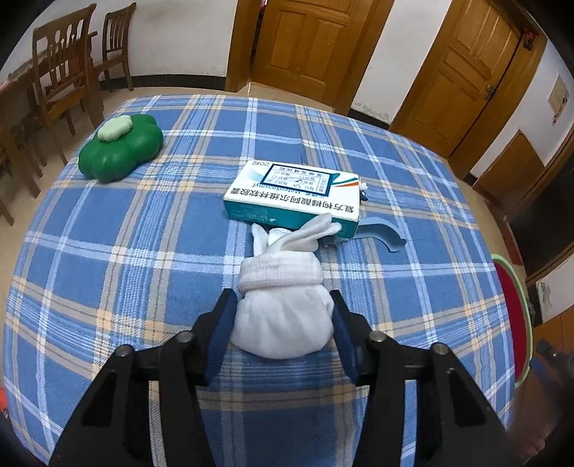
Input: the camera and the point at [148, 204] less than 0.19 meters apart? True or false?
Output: True.
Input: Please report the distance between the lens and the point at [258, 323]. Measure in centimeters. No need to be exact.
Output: 10 centimeters.
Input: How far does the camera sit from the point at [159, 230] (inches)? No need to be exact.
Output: 6 inches.
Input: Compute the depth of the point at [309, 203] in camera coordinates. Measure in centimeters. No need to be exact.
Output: 13 centimeters.
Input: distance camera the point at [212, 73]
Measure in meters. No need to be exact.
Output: 1.33 meters.
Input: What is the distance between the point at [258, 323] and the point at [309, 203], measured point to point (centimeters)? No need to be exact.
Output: 8 centimeters.
